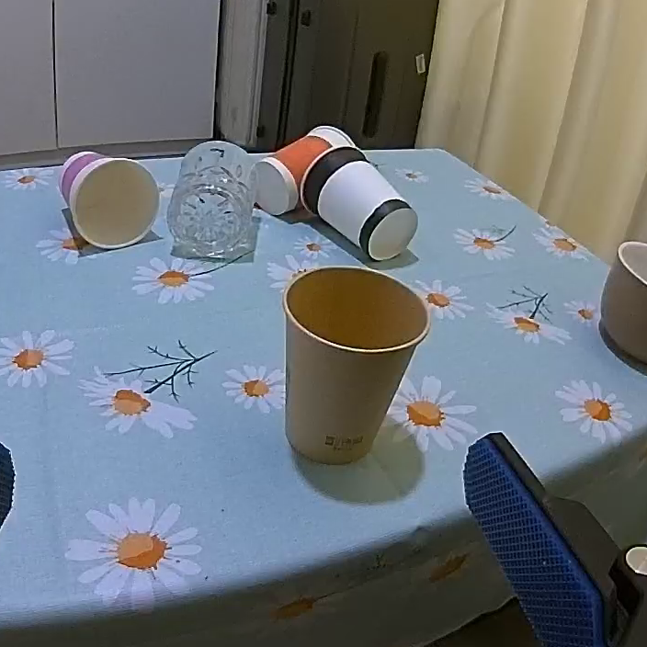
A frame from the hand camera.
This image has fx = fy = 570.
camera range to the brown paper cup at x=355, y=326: 29.9 centimetres
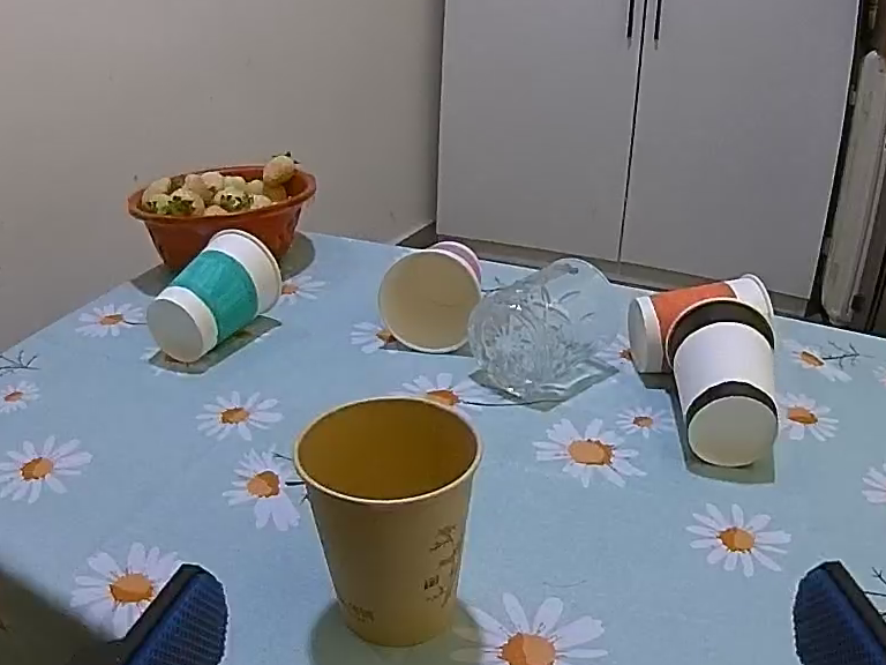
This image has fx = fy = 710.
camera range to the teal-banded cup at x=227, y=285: 48.3 centimetres
